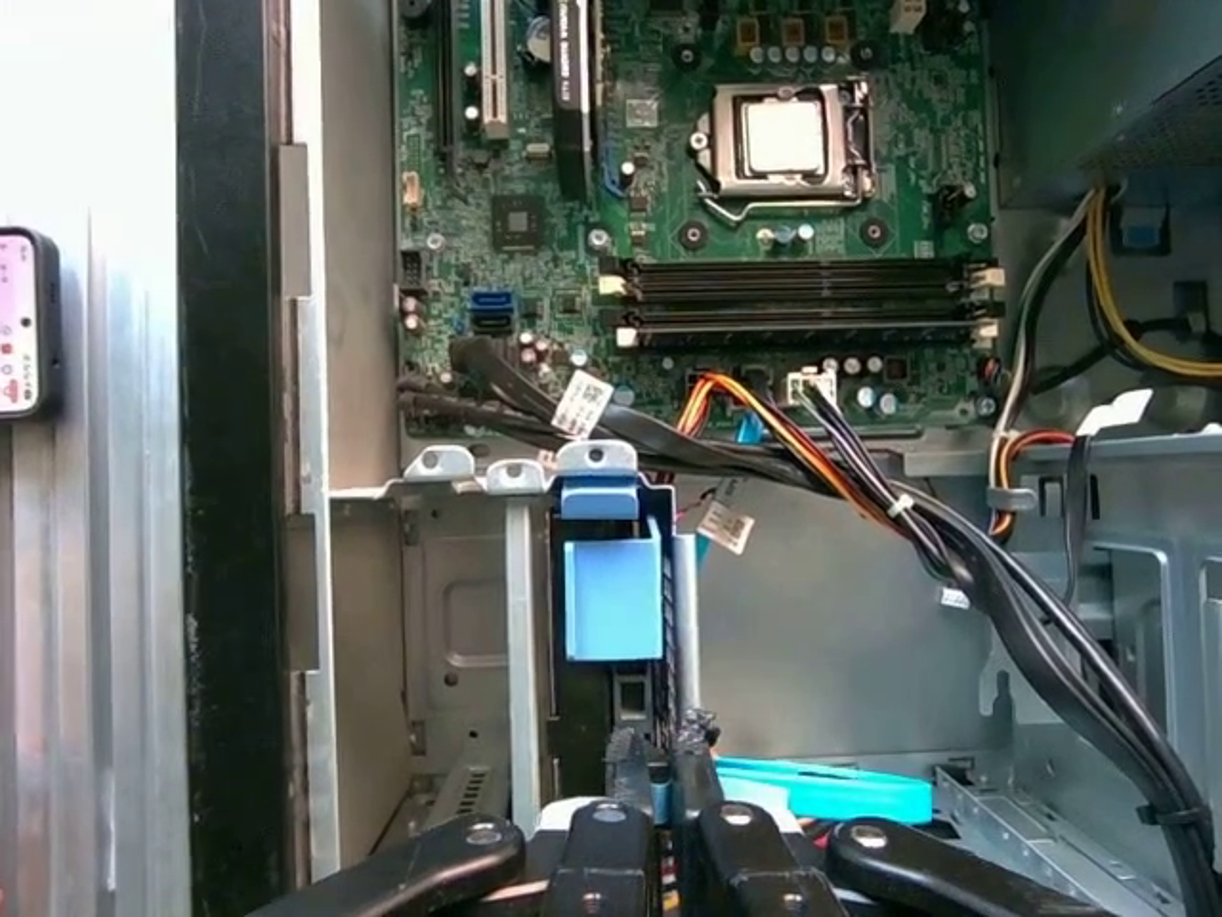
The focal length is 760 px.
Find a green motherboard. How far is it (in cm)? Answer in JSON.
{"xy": [604, 249], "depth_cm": 30.6}
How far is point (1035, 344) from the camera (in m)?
0.309
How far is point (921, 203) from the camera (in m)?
0.310
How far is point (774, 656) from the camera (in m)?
0.325
